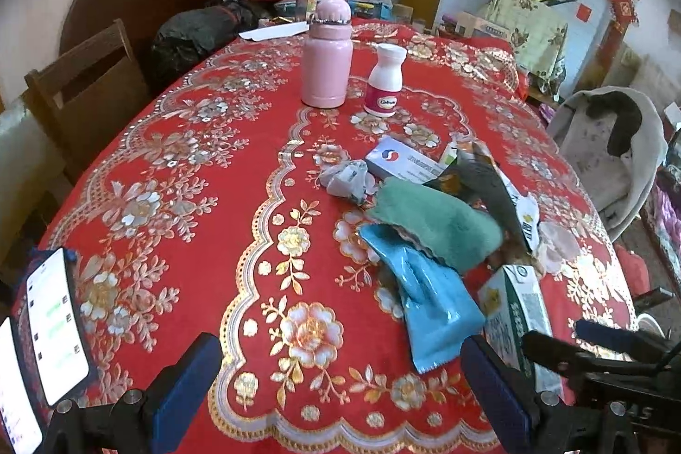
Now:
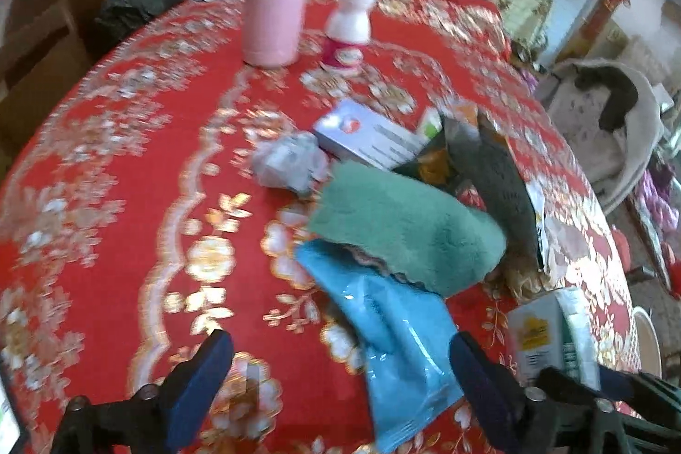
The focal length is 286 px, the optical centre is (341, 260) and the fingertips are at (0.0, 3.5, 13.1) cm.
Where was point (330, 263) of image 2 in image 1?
[380, 241]
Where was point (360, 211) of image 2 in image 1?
[401, 205]
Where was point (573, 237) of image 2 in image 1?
[566, 239]
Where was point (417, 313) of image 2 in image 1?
[441, 278]
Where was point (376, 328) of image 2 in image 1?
[413, 282]
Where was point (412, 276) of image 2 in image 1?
[436, 251]
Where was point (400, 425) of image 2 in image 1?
[431, 356]
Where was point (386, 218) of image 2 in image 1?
[418, 211]
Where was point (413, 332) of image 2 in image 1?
[438, 288]
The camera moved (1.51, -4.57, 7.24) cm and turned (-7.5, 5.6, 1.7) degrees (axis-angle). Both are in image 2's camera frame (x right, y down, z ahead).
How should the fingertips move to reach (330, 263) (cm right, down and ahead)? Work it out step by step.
In image 1: (380, 241)
Lens distortion: small
Without the rotation = (380, 241) rotated by (7.5, -5.6, -1.7) degrees = (351, 202)
Disparity in y = 202 − 263 = -61 px
Pixels from centre = 202 − 260 = -58 px
Depth = (focal length × move down − pixels from centre × move ahead) / disparity = (286 × (-4.57) − (-58) × 7.24) / (-61) = (-1307.02 − (-419.92)) / (-61) = -887.1 / (-61) = 14.5 cm
Right of the camera = (x − centre x) × depth / focal length = (330 − 341) × 14.5 / 286 = -0.6 cm
Down from the camera = (y − centre y) × depth / focal length = (263 − 260) × 14.5 / 286 = 0.2 cm
From the fingertips = (right, down, depth) − fingertips = (-0.6, 0.2, 14.5) − (0.0, 3.5, 13.1) = (-0.6, -3.3, 1.4) cm
Between the fingers? no
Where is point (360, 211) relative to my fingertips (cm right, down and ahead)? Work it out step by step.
In image 1: (401, 205)
Lens distortion: small
Without the rotation = (401, 205) rotated by (7.5, -5.6, -1.7) degrees = (372, 165)
Disparity in y = 165 − 211 = -46 px
Pixels from centre = 165 − 260 = -95 px
Depth = (focal length × move down − pixels from centre × move ahead) / disparity = (286 × (-4.57) − (-95) × 7.24) / (-46) = (-1307.02 − (-687.8)) / (-46) = -619.22 / (-46) = 13.5 cm
Right of the camera = (x − centre x) × depth / focal length = (360 − 341) × 13.5 / 286 = 0.9 cm
Down from the camera = (y − centre y) × depth / focal length = (211 − 260) × 13.5 / 286 = -2.3 cm
From the fingertips = (right, down, depth) − fingertips = (0.9, -2.3, 13.5) − (0.0, 3.5, 13.1) = (0.9, -5.8, 0.4) cm
Between the fingers? no
